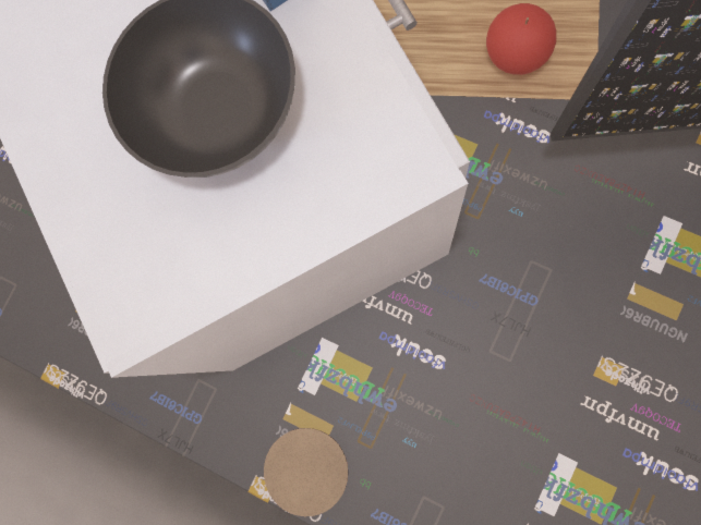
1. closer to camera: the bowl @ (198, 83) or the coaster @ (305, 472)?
bowl
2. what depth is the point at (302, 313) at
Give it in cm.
59.6
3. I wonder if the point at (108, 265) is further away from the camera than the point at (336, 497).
no
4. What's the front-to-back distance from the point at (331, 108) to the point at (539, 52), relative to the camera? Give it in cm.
23.7
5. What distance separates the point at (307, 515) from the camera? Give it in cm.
69.4
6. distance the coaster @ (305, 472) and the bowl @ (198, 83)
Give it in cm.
43.4
